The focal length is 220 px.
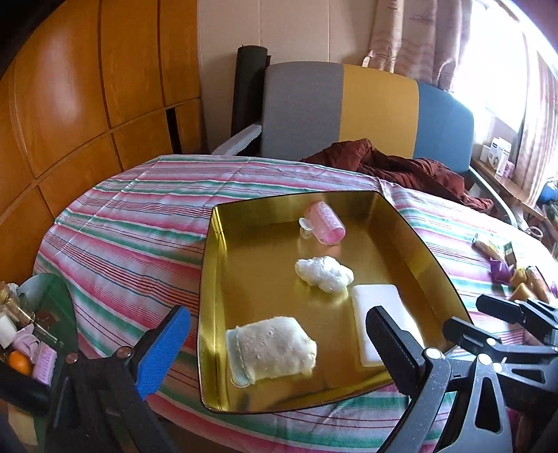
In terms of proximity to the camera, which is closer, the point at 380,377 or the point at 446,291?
the point at 380,377

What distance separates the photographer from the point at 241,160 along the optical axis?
56.1 centimetres

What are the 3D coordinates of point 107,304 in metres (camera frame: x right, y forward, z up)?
(-0.251, 0.232, -0.089)

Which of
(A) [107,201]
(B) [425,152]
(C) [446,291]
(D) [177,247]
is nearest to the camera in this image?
(C) [446,291]

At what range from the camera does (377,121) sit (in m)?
0.790

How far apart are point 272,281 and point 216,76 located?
1384 mm

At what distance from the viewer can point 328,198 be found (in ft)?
1.103

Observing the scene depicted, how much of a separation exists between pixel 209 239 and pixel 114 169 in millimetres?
778

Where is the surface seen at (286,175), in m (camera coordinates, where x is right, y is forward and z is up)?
(0.021, 0.486, 0.162)

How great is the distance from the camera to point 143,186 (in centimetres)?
49.5

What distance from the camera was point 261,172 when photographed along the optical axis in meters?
0.499

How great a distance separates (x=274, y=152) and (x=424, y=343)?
101.4 cm

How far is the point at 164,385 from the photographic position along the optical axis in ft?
0.549

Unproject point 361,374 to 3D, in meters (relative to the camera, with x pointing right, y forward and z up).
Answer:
(0.086, 0.180, -0.134)

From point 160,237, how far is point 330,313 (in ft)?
0.995

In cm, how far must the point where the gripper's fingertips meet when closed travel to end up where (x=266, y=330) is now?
6.1

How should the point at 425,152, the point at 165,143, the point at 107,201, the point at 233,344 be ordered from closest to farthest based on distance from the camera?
1. the point at 233,344
2. the point at 107,201
3. the point at 425,152
4. the point at 165,143

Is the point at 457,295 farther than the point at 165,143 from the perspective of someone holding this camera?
No

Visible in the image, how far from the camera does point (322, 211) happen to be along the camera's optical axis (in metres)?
0.320

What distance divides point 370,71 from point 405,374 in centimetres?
111.9

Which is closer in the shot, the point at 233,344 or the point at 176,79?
the point at 233,344

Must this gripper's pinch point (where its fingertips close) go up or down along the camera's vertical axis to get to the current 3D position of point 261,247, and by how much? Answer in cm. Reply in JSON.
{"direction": "up", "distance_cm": 3.0}

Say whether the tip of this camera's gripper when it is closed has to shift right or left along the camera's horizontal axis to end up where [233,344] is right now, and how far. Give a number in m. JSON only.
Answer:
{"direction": "left", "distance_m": 0.038}

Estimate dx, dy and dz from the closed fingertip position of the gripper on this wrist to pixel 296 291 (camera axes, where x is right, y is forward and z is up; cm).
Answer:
(2.4, 12.9, -2.3)

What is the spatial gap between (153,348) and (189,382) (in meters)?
0.151

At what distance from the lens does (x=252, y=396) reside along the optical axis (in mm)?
167

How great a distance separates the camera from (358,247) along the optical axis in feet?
1.018
